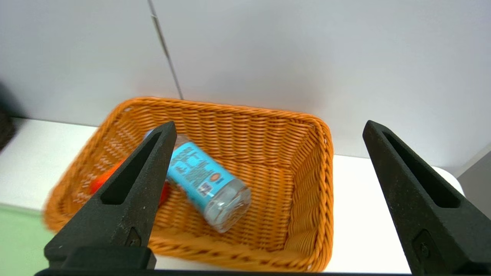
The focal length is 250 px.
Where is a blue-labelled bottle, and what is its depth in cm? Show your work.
Position in the image: (203, 180)
Edges: (188, 198), (221, 165)
Span in pixels = √((221 - 188)² + (198 - 165)²) = 47 px
True span ≈ 5.4 cm
Depth = focal length × true span / span in pixels = 250 × 5.4 / 47 = 28.7 cm
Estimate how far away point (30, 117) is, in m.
0.473
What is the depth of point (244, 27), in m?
0.253
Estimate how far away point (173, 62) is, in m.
0.306
